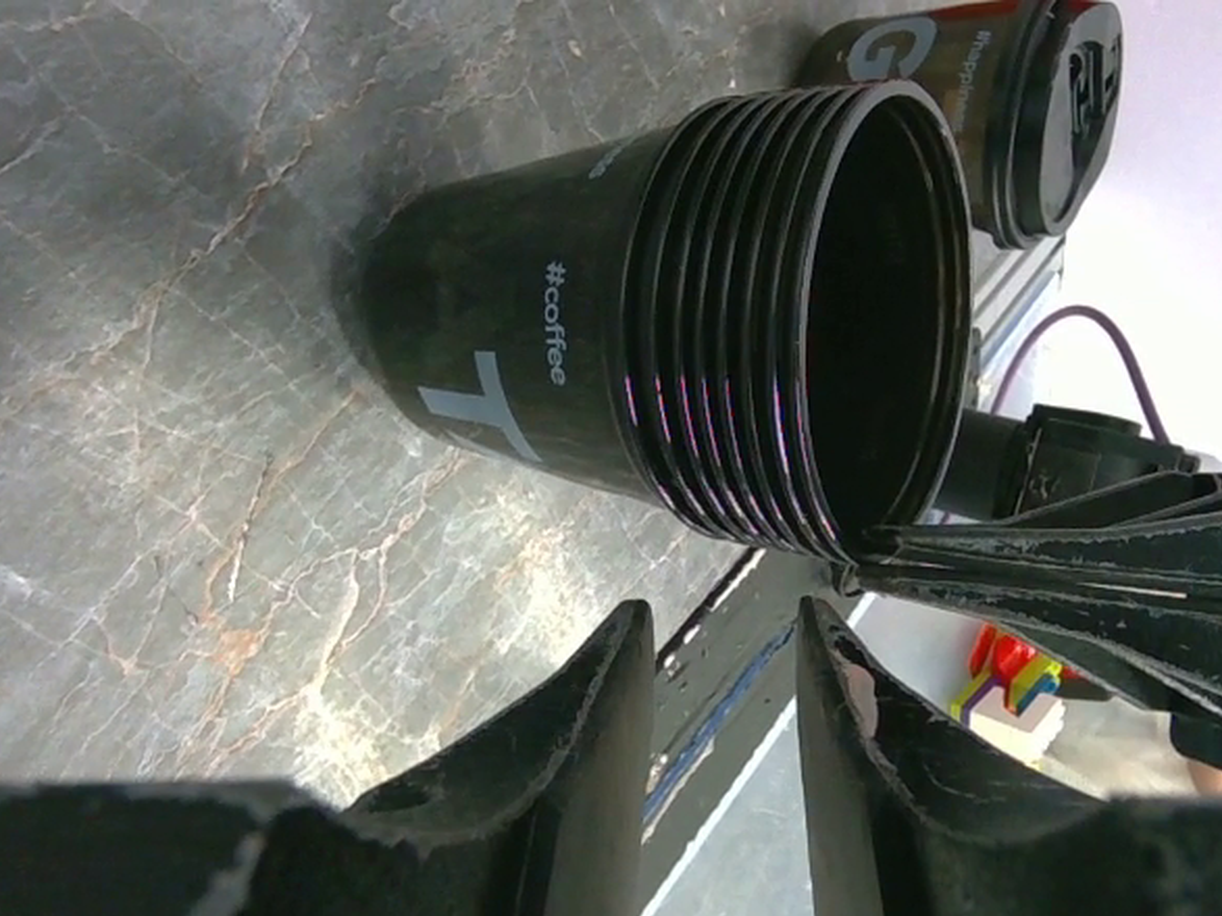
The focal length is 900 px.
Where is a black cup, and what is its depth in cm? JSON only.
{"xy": [665, 307], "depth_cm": 14.8}
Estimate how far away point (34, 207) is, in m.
0.157
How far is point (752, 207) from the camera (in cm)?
14.1
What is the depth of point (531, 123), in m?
0.245
